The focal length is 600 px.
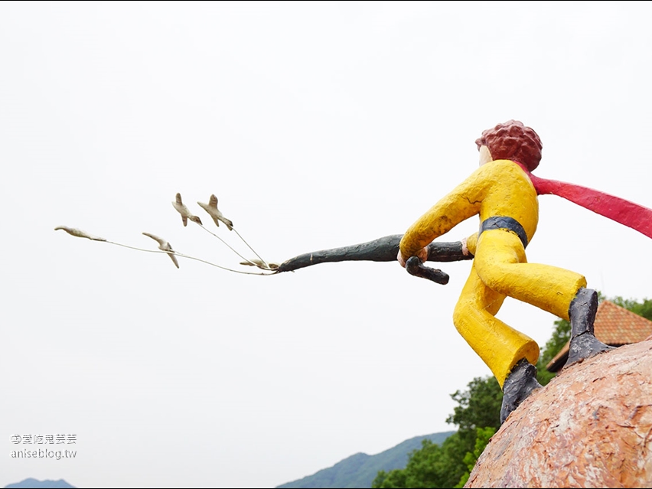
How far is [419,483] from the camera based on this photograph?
55.6 feet

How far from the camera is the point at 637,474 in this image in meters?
1.65

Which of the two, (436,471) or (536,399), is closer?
(536,399)

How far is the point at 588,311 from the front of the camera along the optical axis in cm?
223

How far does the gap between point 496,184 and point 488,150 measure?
0.36 meters

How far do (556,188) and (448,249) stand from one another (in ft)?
2.43

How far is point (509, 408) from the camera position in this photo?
2.41m

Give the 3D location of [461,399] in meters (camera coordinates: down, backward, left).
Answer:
(4.31, -16.65, -3.79)

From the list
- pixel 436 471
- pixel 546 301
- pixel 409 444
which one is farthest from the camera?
pixel 409 444

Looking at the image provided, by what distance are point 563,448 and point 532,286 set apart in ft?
2.54

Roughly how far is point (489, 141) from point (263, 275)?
62.0 inches

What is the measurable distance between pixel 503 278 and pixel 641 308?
2167cm

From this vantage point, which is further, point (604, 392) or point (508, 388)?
point (508, 388)

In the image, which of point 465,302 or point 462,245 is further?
point 462,245

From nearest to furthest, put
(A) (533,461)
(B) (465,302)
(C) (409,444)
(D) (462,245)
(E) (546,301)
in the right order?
1. (A) (533,461)
2. (E) (546,301)
3. (B) (465,302)
4. (D) (462,245)
5. (C) (409,444)

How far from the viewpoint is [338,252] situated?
12.0ft

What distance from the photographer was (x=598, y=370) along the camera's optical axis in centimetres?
201

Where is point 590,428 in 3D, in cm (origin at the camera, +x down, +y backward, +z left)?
(56, -180, -80)

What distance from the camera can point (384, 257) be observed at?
345cm

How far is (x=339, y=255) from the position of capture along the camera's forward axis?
3642 mm

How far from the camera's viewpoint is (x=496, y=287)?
8.48 feet

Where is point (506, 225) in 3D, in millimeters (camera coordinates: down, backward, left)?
(-91, -2817, -856)

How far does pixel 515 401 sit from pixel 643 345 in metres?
0.54
